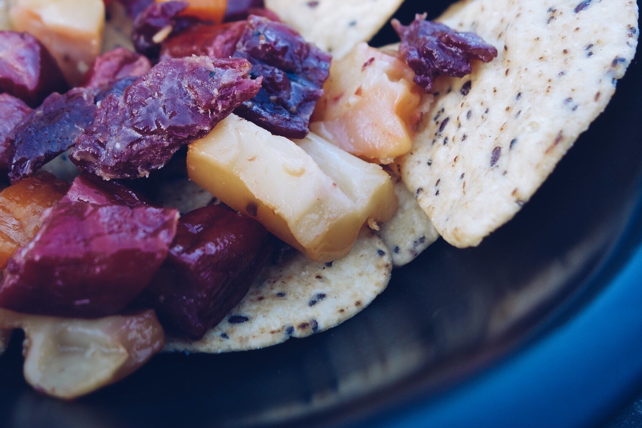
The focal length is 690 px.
Operator: longest dimension the dark red beet piece near (161, 114)
Use millimetres. Tell me briefly.
Robot: Maybe 35 mm.
Operator: How far do you reckon the dark red beet piece near (161, 114) is from the magenta beet chunk near (86, 259) in millimetres? Tell me briefly.
Robot: roughly 28 mm
Operator: Depth reading at the speckled tortilla chip near (524, 88) in millimetres? Answer in a sentence.
Robot: It's about 117 mm away.
Operator: In this picture, how far from the camera is the magenta beet chunk near (86, 259) in millimetres? Tell me briefly.
Robot: 105 mm, roughly.
